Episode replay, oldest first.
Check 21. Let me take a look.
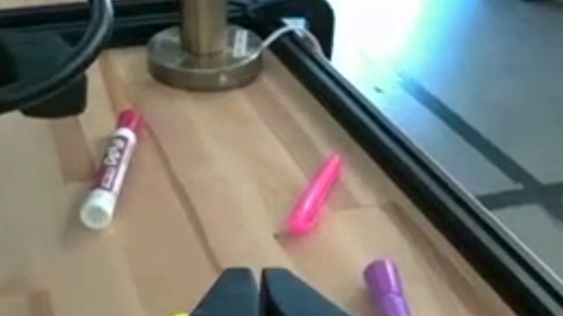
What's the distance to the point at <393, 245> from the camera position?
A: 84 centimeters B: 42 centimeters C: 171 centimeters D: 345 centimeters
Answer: B
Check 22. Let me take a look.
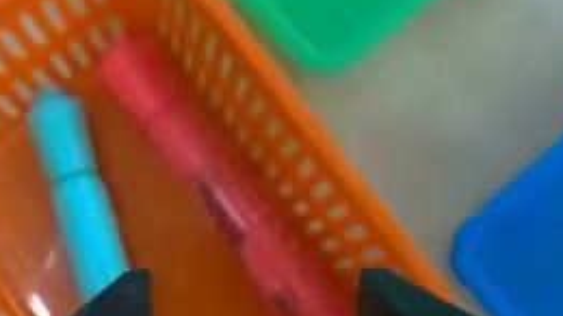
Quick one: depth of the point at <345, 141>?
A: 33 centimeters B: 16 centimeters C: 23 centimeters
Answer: C
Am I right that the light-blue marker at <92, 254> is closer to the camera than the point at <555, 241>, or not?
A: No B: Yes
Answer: B
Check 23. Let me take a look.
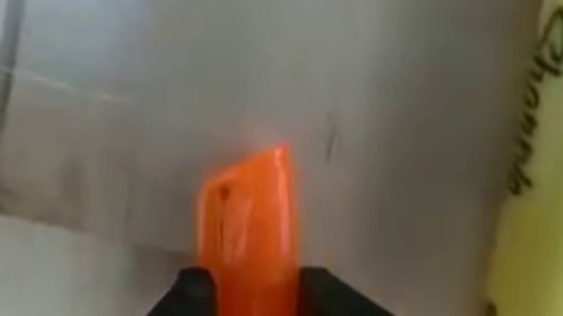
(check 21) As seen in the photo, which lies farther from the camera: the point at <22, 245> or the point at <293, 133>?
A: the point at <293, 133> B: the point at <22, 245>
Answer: A
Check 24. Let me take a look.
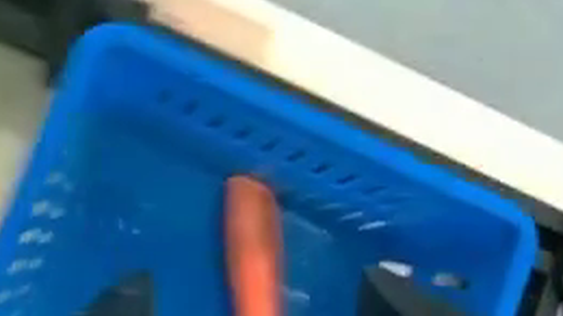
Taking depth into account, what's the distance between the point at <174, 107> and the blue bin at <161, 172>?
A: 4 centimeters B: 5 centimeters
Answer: A
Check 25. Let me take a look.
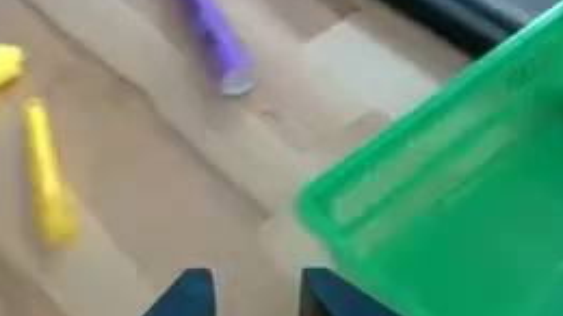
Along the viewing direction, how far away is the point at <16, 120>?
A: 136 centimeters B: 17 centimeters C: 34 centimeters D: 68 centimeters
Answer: C
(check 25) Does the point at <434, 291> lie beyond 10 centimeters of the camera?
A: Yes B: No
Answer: A
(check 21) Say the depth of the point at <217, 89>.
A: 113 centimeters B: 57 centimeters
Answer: B
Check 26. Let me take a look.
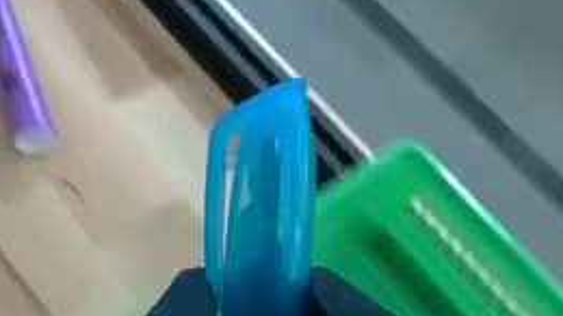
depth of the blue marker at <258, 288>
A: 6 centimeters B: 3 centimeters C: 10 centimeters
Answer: C
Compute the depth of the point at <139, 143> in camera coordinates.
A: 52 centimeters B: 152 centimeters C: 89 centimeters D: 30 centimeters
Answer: D
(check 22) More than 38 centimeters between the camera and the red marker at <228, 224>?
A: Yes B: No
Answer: B
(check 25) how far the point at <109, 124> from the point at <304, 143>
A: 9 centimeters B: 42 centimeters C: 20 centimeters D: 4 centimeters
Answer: A
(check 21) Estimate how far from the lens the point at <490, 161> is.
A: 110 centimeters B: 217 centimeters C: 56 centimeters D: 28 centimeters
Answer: B
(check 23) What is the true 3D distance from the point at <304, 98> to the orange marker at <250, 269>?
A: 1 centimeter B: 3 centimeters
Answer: B
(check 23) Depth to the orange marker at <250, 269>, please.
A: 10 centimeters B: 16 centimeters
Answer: A
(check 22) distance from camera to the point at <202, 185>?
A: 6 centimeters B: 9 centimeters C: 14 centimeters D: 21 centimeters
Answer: D
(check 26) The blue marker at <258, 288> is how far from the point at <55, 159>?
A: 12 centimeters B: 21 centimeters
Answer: B
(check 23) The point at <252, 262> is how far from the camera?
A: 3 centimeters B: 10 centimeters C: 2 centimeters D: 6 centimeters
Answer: B
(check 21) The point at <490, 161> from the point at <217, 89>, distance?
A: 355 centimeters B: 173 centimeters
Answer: B
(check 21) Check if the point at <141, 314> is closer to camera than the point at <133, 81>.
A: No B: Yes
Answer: B
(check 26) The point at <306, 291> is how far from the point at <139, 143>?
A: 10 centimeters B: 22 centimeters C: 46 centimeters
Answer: B
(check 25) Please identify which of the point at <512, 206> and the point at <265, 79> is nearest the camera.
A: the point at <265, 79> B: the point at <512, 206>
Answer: B
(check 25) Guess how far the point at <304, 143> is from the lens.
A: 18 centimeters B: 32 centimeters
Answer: B
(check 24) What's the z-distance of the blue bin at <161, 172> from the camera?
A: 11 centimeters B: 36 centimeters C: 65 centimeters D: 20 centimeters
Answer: D
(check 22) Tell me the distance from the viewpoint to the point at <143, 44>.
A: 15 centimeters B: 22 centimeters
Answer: B
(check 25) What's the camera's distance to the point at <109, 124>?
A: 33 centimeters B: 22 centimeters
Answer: A
